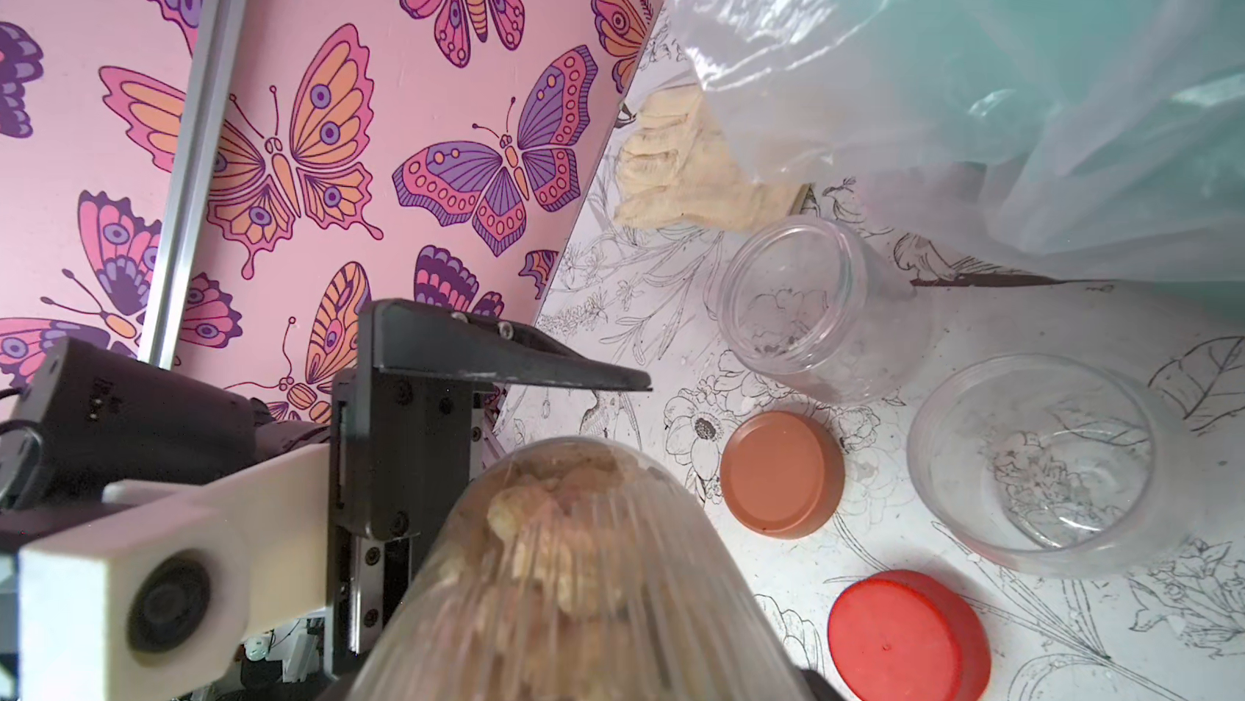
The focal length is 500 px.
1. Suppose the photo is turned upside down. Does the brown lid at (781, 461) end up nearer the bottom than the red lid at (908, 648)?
Yes.
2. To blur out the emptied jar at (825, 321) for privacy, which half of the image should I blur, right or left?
Right.
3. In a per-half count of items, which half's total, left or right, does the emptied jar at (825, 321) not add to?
Left.
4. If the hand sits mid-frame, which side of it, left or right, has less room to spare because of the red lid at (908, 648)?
Right.
